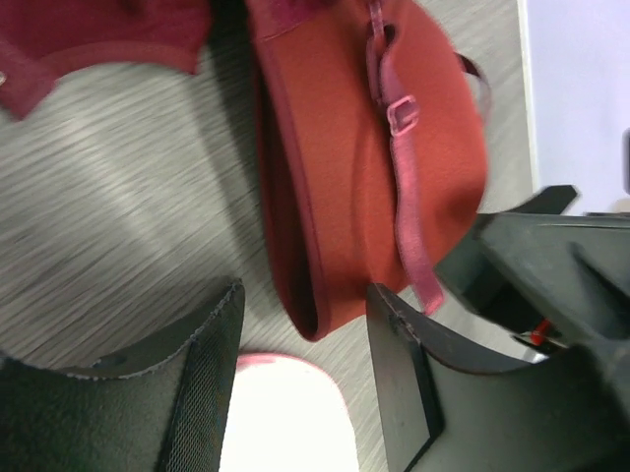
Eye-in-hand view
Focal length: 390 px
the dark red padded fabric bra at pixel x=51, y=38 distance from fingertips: 0.107 meters
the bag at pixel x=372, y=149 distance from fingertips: 0.056 meters
